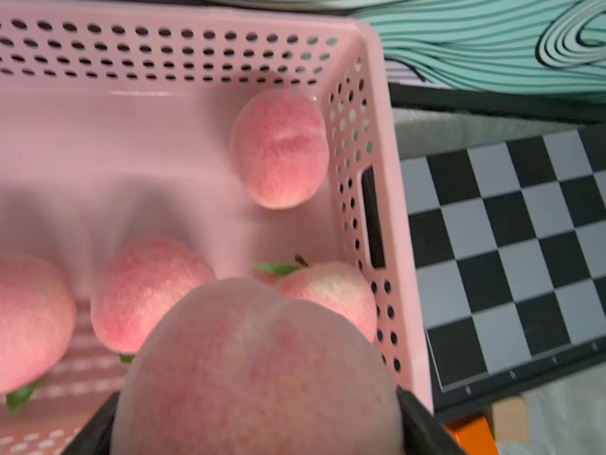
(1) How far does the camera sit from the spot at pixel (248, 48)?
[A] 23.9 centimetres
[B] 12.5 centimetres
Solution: A
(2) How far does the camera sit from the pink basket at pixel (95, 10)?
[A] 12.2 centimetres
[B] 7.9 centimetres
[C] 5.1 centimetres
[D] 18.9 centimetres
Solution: D
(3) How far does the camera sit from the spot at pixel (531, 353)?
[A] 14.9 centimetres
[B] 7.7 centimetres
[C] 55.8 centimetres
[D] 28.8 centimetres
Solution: D
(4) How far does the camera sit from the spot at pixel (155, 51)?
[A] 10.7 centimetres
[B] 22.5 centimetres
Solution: B
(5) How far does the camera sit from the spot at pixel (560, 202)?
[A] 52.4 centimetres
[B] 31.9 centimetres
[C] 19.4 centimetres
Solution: B
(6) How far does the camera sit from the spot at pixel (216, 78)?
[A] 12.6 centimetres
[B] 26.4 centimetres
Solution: B
